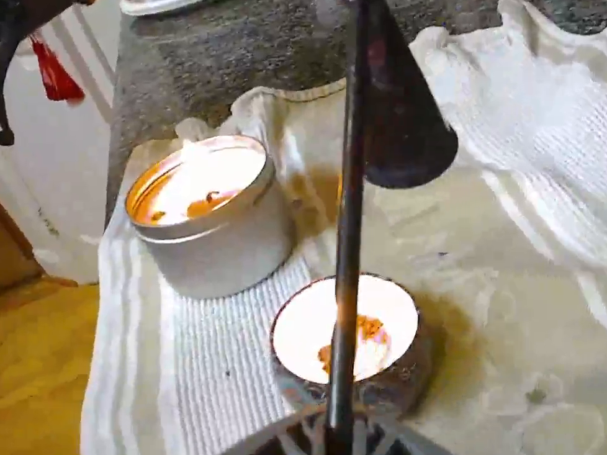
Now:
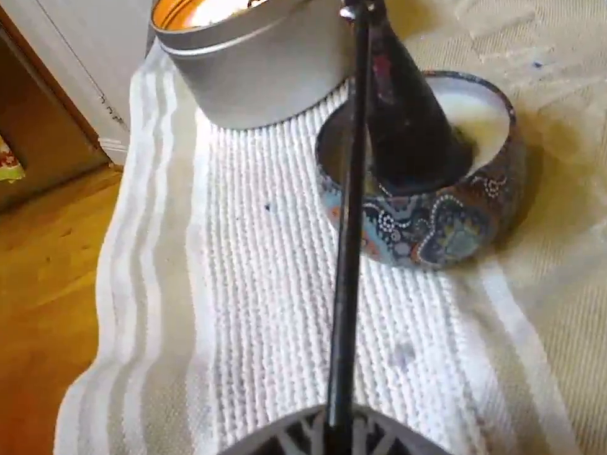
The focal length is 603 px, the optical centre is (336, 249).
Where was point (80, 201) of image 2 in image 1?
[10, 313]
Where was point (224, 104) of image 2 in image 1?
[185, 275]
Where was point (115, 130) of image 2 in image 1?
[51, 242]
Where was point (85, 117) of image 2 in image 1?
[18, 225]
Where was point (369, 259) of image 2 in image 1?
hidden
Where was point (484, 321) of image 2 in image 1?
out of view
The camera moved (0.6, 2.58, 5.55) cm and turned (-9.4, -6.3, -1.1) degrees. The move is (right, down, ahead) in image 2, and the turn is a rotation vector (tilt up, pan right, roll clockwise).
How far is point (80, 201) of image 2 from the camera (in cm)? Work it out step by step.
In image 1: (10, 313)
Lens distortion: too large to triangulate
Estimated depth ≈ 200.5 cm
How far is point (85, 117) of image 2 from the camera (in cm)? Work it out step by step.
In image 1: (18, 225)
Lens distortion: too large to triangulate
Estimated depth ≈ 191.1 cm
